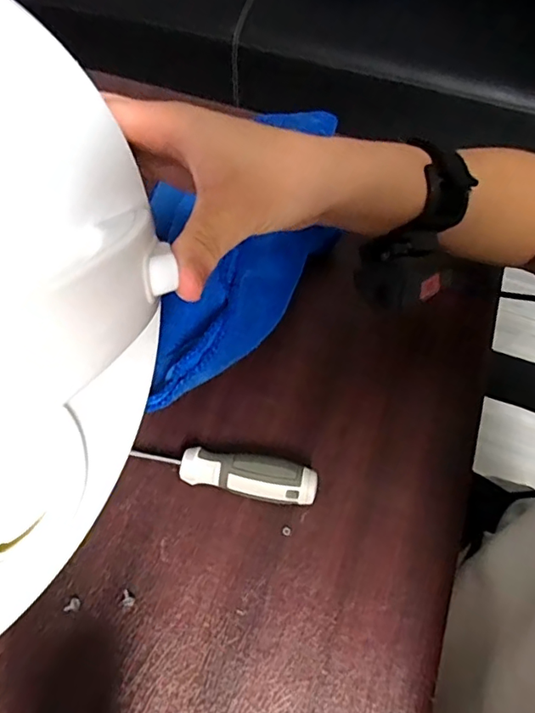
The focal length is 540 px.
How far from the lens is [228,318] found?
37.6cm

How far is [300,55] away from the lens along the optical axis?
3.999 ft

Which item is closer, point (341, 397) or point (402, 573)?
point (402, 573)

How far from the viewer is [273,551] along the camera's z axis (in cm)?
35.5

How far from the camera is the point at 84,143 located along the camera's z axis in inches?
7.48

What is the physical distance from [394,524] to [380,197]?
0.214 metres

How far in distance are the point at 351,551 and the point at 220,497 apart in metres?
0.091

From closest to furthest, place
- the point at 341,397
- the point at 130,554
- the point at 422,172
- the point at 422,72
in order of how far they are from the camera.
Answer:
the point at 422,172, the point at 130,554, the point at 341,397, the point at 422,72

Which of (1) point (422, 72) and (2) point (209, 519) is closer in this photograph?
(2) point (209, 519)

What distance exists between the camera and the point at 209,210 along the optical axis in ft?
0.698

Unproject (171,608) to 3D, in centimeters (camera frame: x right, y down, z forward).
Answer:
(-5.8, 14.9, 34.0)

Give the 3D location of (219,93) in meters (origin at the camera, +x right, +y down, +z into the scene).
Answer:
(-0.126, -0.690, 1.338)

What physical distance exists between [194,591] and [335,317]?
0.721 feet

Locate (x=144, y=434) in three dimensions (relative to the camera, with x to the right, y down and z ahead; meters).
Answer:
(-0.087, 0.052, 0.386)

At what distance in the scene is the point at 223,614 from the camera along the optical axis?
33.9cm

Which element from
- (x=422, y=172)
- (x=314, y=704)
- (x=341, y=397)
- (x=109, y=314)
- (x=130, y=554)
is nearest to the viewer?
(x=109, y=314)

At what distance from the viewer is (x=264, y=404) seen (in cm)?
40.0

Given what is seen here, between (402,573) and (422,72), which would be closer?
(402,573)

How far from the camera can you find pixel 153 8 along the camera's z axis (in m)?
1.732

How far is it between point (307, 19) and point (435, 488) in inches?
63.29

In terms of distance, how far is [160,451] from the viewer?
0.381 metres

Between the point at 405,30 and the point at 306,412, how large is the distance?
62.86 inches

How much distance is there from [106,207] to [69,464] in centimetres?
9.8
